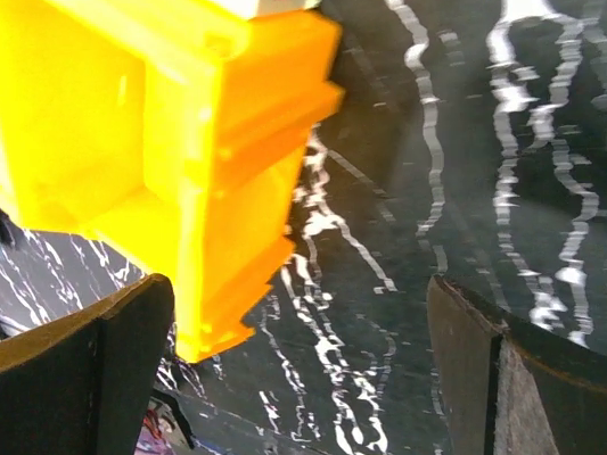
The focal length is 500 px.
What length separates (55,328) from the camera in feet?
0.331

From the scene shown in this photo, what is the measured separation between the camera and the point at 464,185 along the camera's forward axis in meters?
0.184

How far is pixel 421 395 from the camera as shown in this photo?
25.7cm

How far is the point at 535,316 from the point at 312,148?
116 mm

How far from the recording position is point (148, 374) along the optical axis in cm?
13.0

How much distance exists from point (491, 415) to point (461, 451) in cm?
2.6

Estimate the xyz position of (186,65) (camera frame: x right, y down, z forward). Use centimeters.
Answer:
(-3.0, -4.1, 12.6)

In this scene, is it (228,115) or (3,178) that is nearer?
(228,115)

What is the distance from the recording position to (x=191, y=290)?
18.3 cm

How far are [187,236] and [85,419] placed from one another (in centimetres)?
8.0

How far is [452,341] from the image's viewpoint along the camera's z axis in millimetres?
118

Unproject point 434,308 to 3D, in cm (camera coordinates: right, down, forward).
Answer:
(3.7, 2.3, 13.8)

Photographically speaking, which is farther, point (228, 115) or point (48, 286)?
point (48, 286)

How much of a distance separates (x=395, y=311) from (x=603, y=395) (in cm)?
18.3

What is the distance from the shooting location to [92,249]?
1.342 ft

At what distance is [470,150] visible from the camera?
17.5cm

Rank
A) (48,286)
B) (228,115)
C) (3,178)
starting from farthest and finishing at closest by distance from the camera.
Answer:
(48,286) > (3,178) > (228,115)

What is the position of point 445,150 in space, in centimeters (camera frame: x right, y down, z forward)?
(5.3, -2.8, 18.1)

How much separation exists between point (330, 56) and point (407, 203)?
2.60 inches

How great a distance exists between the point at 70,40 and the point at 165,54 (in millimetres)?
110

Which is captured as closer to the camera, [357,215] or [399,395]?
[357,215]

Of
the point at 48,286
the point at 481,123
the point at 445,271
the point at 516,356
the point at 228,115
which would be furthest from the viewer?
the point at 48,286

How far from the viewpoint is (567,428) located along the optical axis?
0.064 meters
